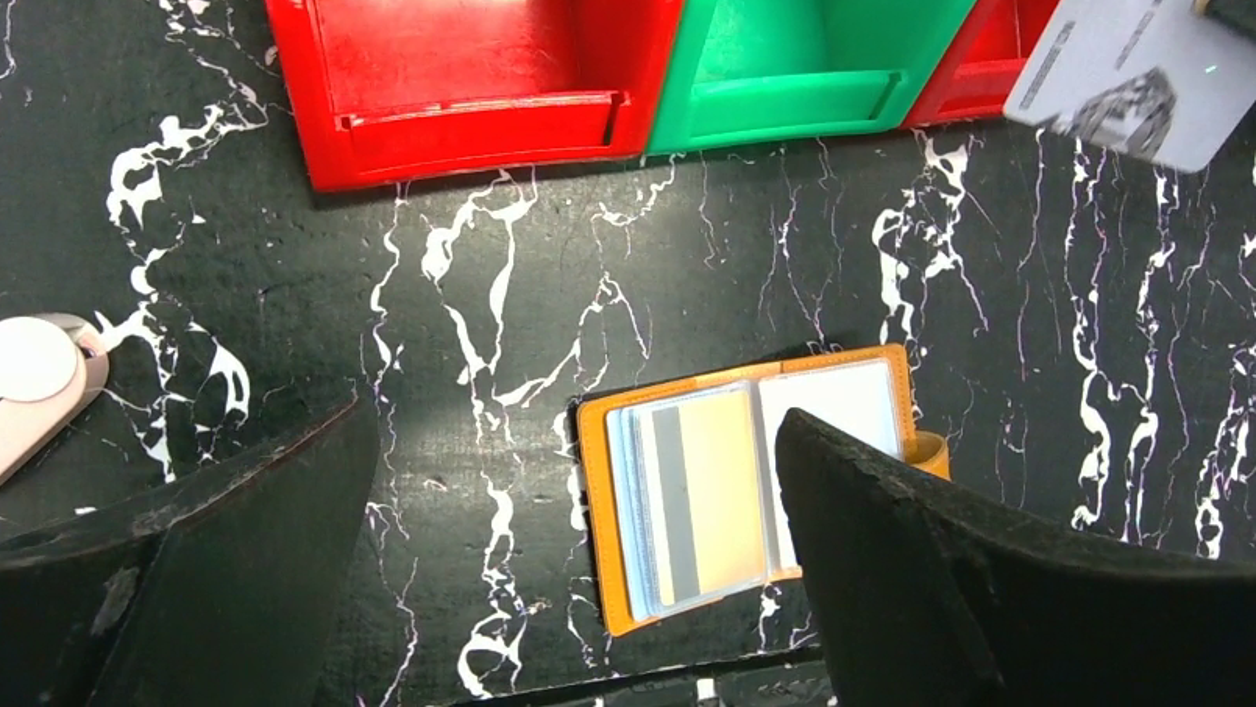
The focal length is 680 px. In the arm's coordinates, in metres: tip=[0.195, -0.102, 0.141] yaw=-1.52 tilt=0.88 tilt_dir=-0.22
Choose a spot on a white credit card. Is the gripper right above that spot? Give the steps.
White credit card: at (1138, 75)
Where the gripper would land: (474, 371)
Offset right in the picture ≈ 0.162 m
Offset up in the picture ≈ 0.090 m
Picture right, in the arm's axes = (cos(yaw), sin(yaw)) = (cos(-1.52), sin(-1.52)) = (0.051, -0.999)
Picture up, in the arm's axes = (-sin(yaw), cos(yaw)) = (0.999, 0.051)
Move = offset right × picture right + offset up × picture up = 0.162 × (0.051, -0.999) + 0.090 × (0.999, 0.051) = (0.098, -0.157) m
Goal = tip + move = (0.195, -0.102) + (0.098, -0.157) = (0.293, -0.259) m
Distance to move = √(0.098² + (-0.157)²) = 0.185 m
Lined up (within 0.02 m)? 0.185 ≥ 0.02, so no
